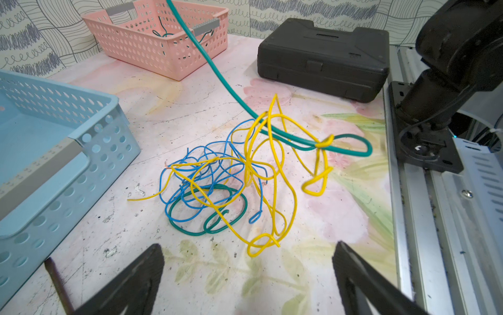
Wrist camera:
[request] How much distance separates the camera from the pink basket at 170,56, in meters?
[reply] 0.340 meters.
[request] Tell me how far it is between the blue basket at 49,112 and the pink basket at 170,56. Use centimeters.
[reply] 20.9 centimeters.
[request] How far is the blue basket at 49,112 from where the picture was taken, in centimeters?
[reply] 27.8 centimeters.
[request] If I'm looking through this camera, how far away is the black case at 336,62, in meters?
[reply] 0.301 meters.
